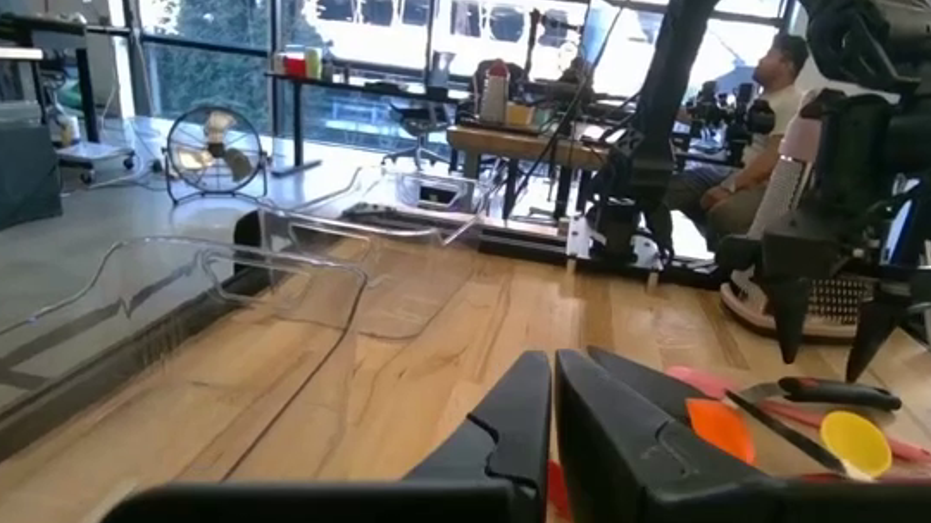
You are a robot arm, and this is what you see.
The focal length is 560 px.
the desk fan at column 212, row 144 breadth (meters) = 0.66
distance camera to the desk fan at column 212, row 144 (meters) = 3.90
